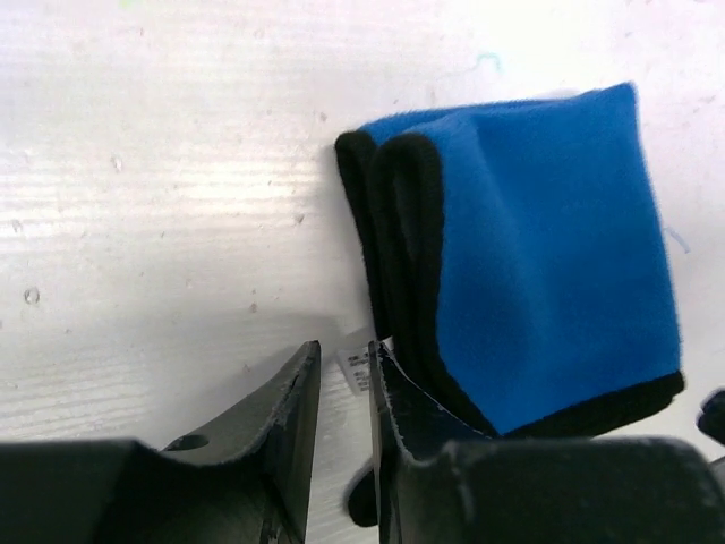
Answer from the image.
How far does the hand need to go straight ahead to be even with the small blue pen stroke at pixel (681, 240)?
98mm.
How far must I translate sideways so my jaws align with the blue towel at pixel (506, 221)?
Right: 59mm.
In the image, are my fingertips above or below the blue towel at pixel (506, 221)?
Below.
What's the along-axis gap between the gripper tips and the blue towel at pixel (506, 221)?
41mm.
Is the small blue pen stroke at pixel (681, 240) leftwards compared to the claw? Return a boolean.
False
